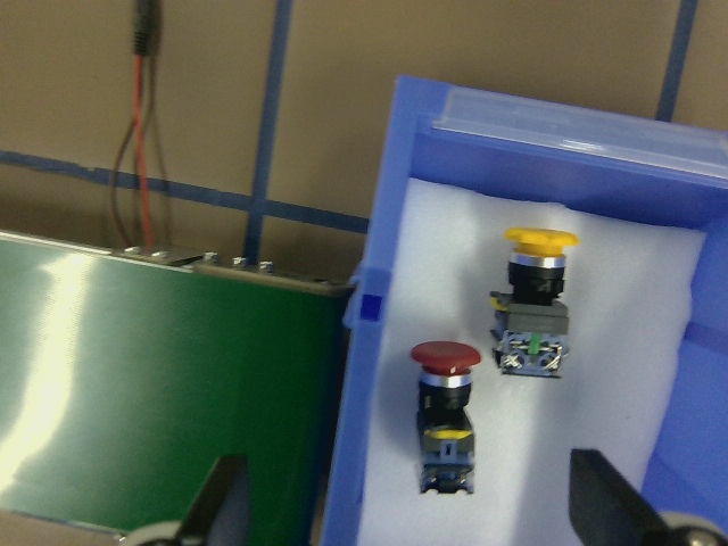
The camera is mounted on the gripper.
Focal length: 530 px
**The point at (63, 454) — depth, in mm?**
Maybe 281mm.

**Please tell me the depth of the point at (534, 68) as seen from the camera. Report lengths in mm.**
320mm or so.

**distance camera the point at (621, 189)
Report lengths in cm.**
Maybe 28cm.

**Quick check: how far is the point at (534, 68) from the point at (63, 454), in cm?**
~35cm

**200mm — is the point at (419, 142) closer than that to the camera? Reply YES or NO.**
NO.

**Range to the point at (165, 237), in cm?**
Around 34cm.

